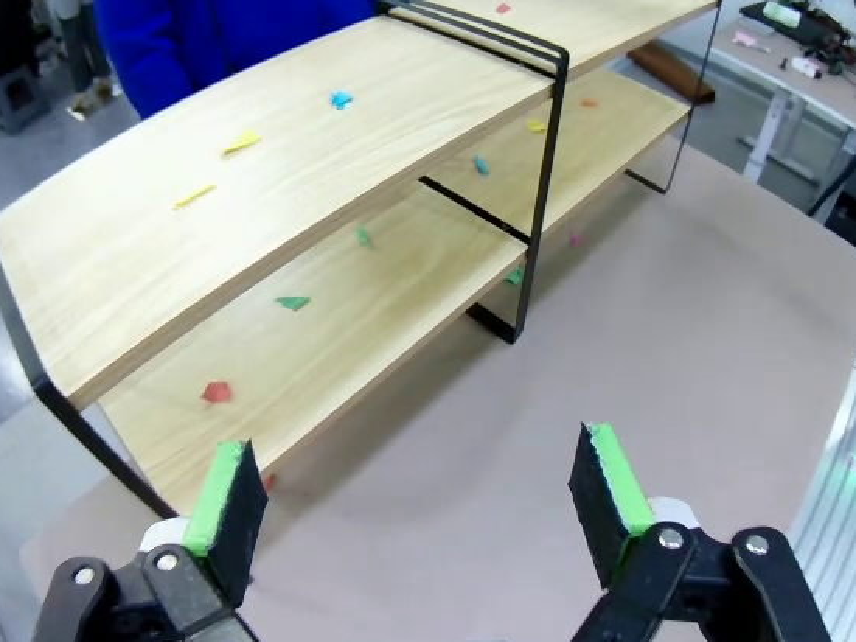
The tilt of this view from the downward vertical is 38 deg.
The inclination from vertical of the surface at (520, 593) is 90 deg.
